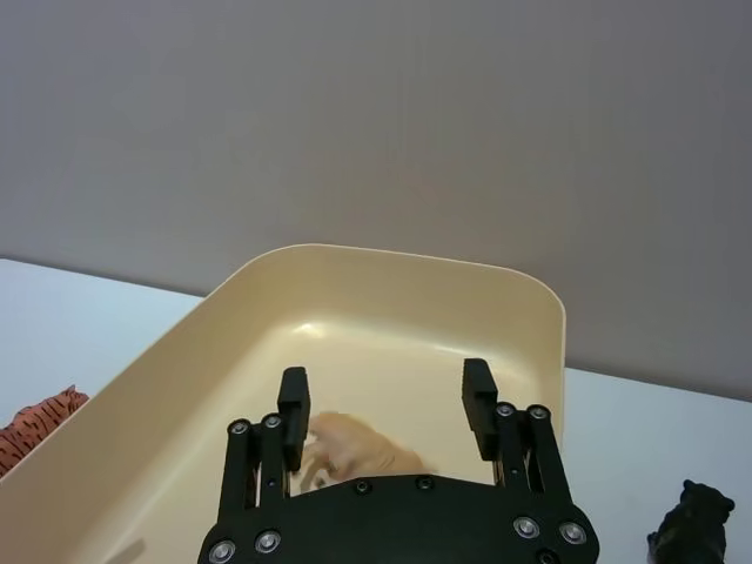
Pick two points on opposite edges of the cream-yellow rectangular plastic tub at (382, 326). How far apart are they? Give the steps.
Real span: about 31.8 cm
Edge pixels: (20, 464), (563, 316)
Span in the image = sqrt((563 - 20)^2 + (464 - 316)^2) = 563 px
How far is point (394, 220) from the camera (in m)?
0.36
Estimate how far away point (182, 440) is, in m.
0.32
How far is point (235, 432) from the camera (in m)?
0.15
